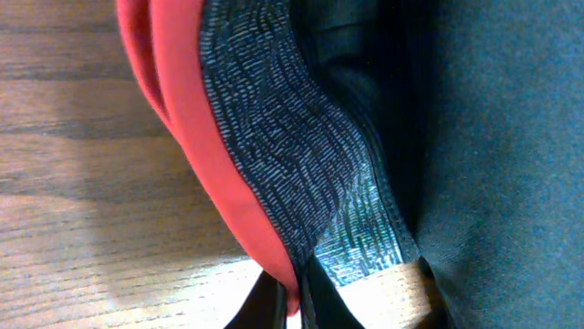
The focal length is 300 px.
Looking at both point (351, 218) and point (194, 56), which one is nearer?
point (194, 56)

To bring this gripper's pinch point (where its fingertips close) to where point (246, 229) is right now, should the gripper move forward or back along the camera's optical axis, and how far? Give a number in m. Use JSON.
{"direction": "back", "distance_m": 0.019}

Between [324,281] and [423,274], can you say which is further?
[423,274]

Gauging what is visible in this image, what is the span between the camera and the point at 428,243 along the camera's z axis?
0.11m

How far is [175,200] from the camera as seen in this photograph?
3.72 inches

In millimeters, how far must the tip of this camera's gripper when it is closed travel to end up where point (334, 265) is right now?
19

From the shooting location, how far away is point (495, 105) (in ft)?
0.29

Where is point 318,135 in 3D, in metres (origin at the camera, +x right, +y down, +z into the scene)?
(0.007, -0.009, 0.091)

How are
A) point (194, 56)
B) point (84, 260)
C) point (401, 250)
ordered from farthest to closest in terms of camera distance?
point (401, 250) → point (84, 260) → point (194, 56)

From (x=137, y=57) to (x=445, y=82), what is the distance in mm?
87

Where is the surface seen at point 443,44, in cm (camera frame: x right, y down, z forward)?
(4.3, -3.5, 8.5)

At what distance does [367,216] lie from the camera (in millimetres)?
105

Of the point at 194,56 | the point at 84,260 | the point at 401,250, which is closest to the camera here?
the point at 194,56

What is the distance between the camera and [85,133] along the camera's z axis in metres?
0.09

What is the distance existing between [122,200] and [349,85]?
0.08m

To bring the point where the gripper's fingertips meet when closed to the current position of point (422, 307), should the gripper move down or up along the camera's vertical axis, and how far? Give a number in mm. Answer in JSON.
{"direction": "down", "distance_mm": 27}

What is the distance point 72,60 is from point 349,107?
0.08 meters

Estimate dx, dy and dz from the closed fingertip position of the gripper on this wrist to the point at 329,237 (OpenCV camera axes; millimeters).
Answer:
(13, -9, 6)

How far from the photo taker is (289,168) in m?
0.09

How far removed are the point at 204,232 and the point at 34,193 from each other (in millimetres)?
50

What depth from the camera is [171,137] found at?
0.298 ft

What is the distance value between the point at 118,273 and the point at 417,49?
0.389ft

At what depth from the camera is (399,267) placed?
0.386 ft

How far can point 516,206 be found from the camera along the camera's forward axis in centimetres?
9.7

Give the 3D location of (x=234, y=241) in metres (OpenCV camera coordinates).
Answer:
(-0.021, 0.026, 0.102)

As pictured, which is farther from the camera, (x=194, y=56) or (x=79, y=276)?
(x=79, y=276)
